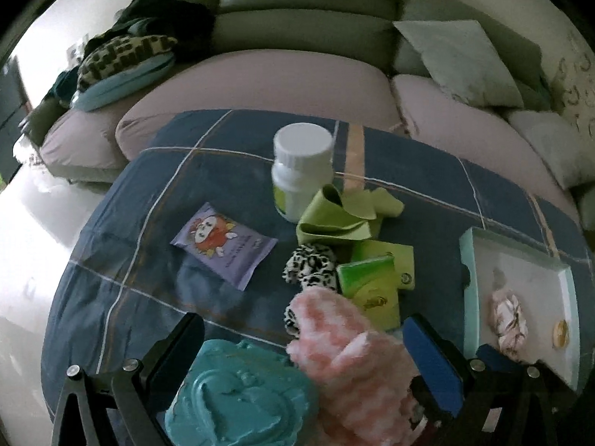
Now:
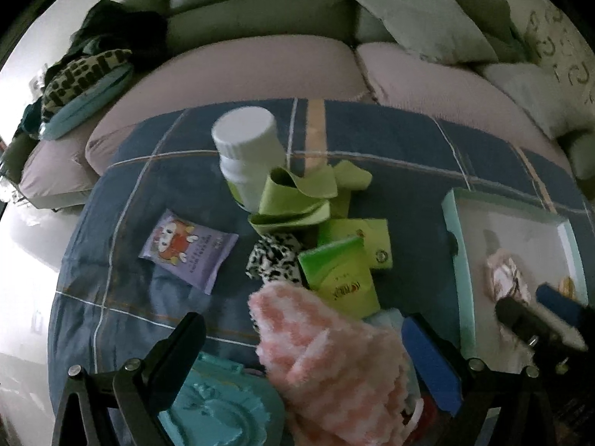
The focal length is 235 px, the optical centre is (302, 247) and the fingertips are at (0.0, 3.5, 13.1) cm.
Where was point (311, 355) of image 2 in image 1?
[351, 353]
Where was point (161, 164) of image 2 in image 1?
[203, 158]
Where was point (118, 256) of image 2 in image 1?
[148, 238]
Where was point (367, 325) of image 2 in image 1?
[390, 336]
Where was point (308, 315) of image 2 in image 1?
[346, 319]
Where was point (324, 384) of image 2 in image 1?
[355, 381]
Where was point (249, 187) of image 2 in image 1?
[297, 197]
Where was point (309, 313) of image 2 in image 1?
[347, 318]
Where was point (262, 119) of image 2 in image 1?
[323, 138]
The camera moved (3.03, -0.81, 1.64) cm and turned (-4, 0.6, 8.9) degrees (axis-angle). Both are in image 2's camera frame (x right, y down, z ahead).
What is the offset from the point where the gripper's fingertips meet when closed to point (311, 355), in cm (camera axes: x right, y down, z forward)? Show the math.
Match in image 1: (351, 353)
Lens distortion: too large to triangulate
Depth ≈ 11.2 cm
Right of the camera ≈ 0.5 cm
Down from the camera ≈ 5.6 cm
From the fingertips = (right, down, depth) - fingertips = (0.5, 5.6, 11.2) - (0.0, 3.5, 13.1) = (0.5, 2.1, -1.9) cm
Is that point where the fingertips would close? maybe
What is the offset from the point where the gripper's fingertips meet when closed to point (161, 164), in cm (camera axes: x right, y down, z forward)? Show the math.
Match in image 1: (203, 158)
Lens distortion: too large to triangulate
Depth ≈ 25.8 cm
Right of the camera ≈ -18.7 cm
Down from the camera ≈ -11.1 cm
From the fingertips = (right, down, depth) - fingertips = (-18.7, -11.1, 25.8) - (0.0, 3.5, 13.1) = (-18.7, -14.6, 12.7) cm
Is that point where the fingertips would close? no
